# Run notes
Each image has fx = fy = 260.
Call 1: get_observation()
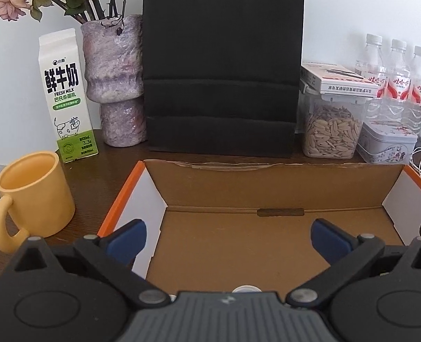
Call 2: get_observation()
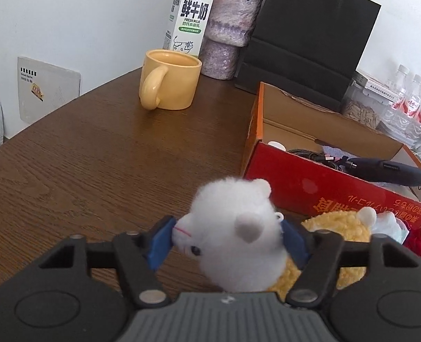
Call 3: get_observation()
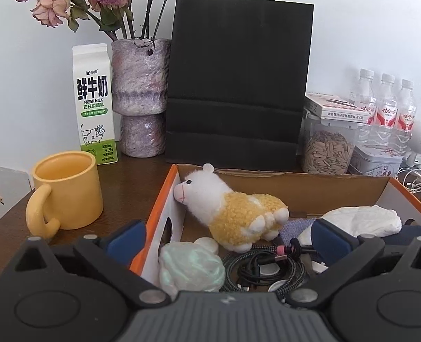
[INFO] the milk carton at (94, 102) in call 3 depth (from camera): 42.8 centimetres.
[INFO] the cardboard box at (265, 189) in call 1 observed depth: 28.9 centimetres.
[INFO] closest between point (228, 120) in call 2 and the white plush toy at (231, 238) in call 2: The white plush toy at (231, 238) in call 2.
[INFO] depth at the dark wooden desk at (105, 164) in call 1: 41.8 centimetres.
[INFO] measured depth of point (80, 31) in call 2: 71.9 centimetres.
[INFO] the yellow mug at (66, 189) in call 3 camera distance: 28.0 centimetres.
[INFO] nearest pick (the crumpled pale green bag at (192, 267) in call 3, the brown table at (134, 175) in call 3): The crumpled pale green bag.
